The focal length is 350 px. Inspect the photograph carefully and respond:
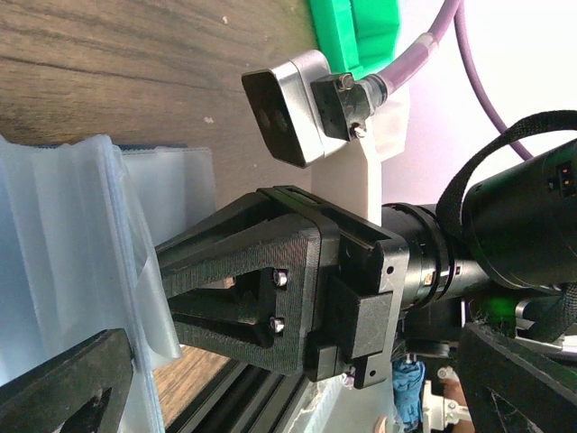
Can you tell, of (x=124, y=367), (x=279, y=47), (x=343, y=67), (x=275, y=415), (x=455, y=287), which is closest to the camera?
(x=124, y=367)

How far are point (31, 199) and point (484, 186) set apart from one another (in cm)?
17.7

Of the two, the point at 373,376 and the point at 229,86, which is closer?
the point at 373,376

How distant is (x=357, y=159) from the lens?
5.90 inches

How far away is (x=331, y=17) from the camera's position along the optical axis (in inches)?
14.85

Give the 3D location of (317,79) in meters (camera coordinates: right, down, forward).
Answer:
(0.010, -0.053, 0.134)

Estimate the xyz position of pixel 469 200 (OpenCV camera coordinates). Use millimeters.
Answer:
(85, -9, 169)

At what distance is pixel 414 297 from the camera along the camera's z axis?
170mm

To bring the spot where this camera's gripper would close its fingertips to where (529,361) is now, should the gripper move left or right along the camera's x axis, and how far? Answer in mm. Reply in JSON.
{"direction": "right", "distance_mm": 47}

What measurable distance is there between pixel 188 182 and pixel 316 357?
0.329 feet

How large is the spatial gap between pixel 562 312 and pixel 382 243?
145 mm

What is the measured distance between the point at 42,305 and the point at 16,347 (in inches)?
0.75

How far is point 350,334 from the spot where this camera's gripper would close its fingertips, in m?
0.043

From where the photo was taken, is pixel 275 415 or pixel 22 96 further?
pixel 275 415

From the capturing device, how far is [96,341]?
0.267ft

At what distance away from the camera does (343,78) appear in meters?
0.130

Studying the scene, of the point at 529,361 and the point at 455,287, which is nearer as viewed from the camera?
the point at 529,361

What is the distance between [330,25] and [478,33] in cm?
36.0

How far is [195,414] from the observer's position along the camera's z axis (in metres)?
0.203

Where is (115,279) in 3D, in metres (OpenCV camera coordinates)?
(-0.046, 0.015, 0.091)

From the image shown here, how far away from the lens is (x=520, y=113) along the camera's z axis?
60.0cm

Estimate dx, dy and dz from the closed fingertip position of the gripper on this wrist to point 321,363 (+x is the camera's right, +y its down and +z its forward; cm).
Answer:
(1.1, 2.2, 4.4)

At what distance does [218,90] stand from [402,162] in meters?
0.528

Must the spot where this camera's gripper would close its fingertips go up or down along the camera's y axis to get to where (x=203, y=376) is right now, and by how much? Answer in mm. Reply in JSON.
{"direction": "down", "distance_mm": 60}

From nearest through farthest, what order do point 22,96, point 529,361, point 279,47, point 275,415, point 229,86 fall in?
point 529,361
point 22,96
point 229,86
point 275,415
point 279,47

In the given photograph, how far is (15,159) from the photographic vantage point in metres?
0.096

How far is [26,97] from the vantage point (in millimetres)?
127
